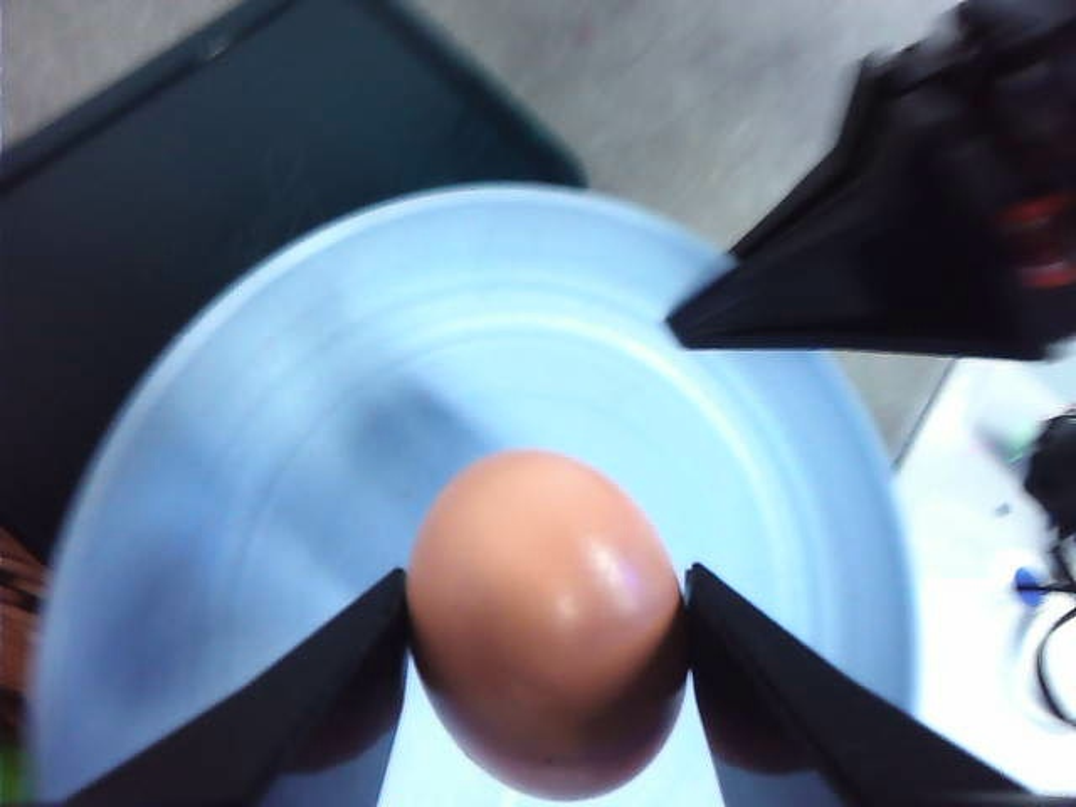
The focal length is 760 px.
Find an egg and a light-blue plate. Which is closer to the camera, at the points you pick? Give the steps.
Egg: at (547, 606), depth ≈ 10.3 cm
Light-blue plate: at (434, 332), depth ≈ 18.7 cm
Compare the depths: 10.3 < 18.7
Closer: egg
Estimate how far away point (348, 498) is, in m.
0.18
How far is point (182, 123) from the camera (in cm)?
30.4
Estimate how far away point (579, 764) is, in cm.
10.6
